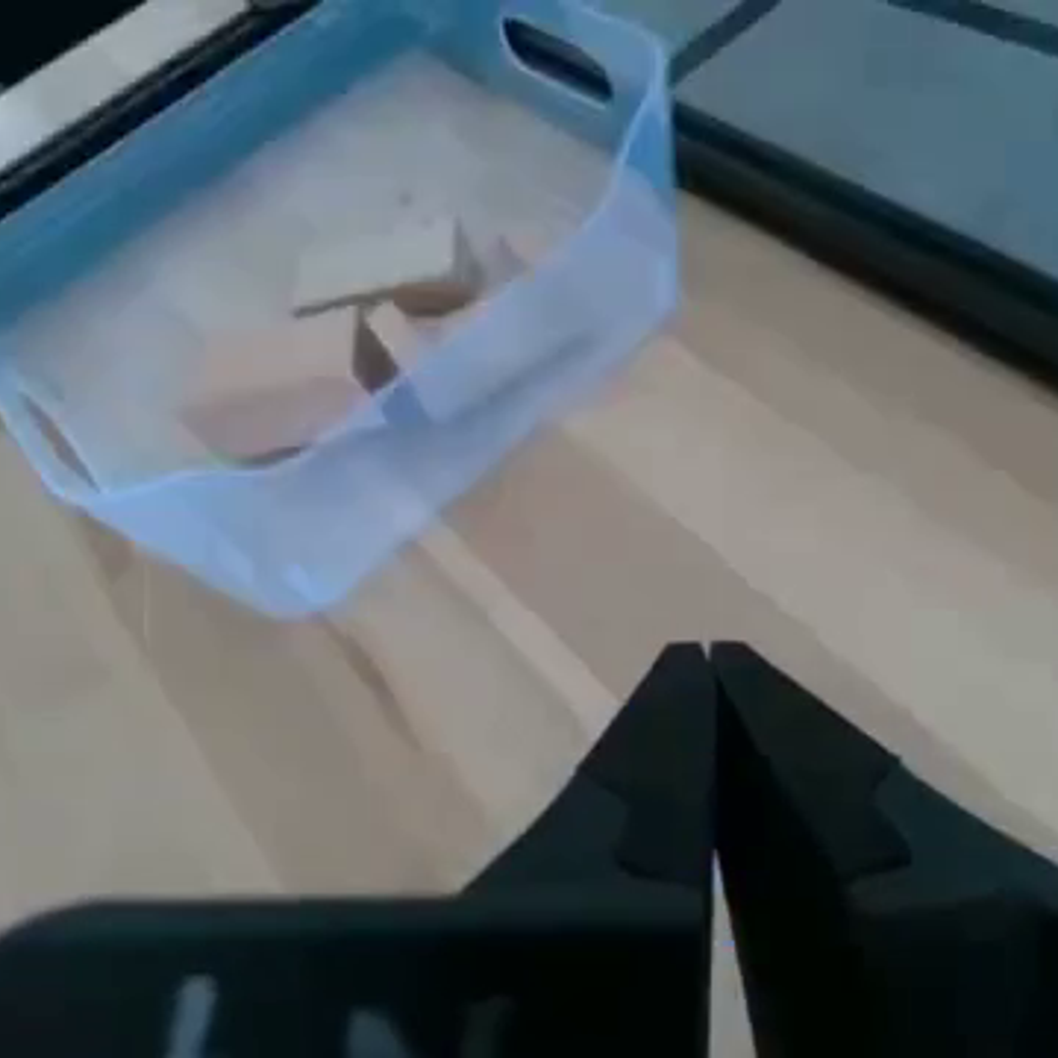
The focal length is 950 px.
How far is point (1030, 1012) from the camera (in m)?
0.038
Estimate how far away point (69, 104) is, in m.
0.448
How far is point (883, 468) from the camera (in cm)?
25.8
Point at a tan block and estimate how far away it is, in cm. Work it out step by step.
Position in the image: (409, 265)
Opposite edges: (301, 265), (477, 265)
Size in pixels = 477 - 301 = 176 px
Actual size: about 6.3 cm
Distance = focal length * actual size / size in pixels = 950 * 6.3 / 176 = 34.0 cm
